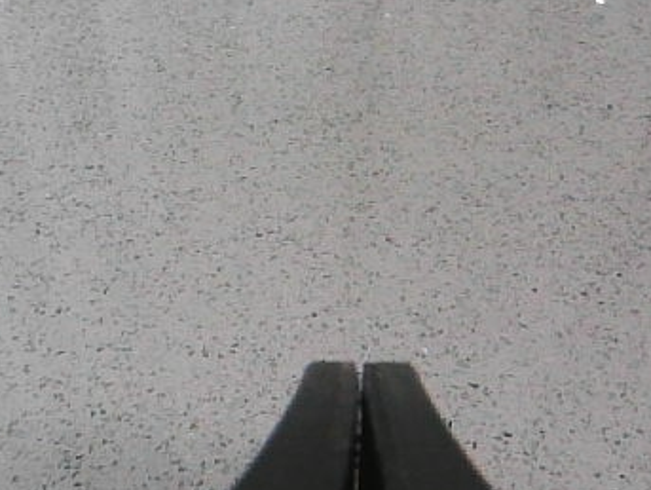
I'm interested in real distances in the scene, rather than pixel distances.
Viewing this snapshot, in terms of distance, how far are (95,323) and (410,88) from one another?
0.695ft

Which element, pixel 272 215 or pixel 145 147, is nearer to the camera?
pixel 272 215

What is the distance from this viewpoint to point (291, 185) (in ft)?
1.454

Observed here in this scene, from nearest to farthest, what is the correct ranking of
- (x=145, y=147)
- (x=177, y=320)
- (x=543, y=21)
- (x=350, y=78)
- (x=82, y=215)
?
1. (x=177, y=320)
2. (x=82, y=215)
3. (x=145, y=147)
4. (x=350, y=78)
5. (x=543, y=21)

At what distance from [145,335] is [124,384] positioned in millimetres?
24

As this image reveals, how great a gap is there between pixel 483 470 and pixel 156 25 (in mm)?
320

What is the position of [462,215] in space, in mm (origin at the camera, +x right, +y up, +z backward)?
(63, 14, -430)

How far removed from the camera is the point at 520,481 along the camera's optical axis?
337mm

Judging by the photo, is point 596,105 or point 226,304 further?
point 596,105

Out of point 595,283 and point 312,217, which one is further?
point 312,217

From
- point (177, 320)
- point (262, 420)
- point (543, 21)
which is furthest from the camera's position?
point (543, 21)

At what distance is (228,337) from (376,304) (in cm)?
6.3

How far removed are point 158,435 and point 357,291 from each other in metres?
0.102

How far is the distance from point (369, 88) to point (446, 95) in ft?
0.137

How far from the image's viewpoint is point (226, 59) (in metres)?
0.511

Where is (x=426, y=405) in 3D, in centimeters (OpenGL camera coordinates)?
(1.1, -1.7, -9.9)

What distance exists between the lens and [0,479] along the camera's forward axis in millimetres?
337

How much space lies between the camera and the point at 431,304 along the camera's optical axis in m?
0.393

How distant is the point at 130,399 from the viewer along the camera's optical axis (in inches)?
14.17

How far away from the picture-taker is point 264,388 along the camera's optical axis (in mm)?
364

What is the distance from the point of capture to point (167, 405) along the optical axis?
1.177 ft

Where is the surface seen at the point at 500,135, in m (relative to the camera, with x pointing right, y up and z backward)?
(0.089, 0.055, -0.470)

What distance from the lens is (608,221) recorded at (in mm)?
428
